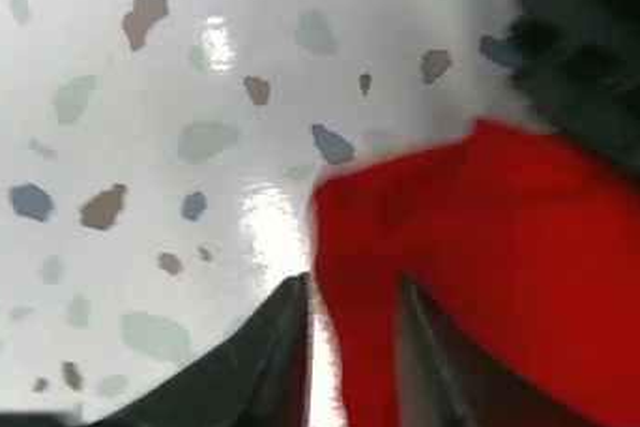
(1) Would the red cloth near (631, 364) remain out ahead of the end effector after it moves 3 cm forward?
[A] No [B] Yes
Solution: A
(2) Give the horizontal offset in the image from the fingertips to the red cloth near (631, 364).
[A] 8 cm right [B] 8 cm left
Solution: A
